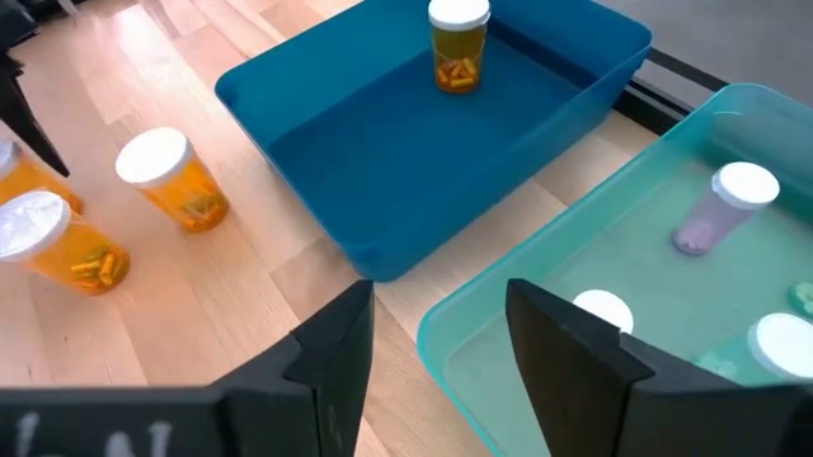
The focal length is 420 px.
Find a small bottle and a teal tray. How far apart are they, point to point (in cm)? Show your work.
Small bottle: at (743, 191), depth: about 21.1 cm
Teal tray: at (695, 297), depth: about 24.5 cm
Offset in the image plane: about 6.1 cm
Depth offset = 24.5 - 21.1 = 3.4 cm
Distance = sqrt(offset in the image plane^2 + depth offset^2) = sqrt(6.1^2 + 3.4^2) = 7.0 cm
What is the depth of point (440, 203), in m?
0.223
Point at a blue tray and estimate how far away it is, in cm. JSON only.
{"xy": [399, 154], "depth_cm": 32.5}
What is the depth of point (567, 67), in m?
0.342
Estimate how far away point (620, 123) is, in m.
0.320
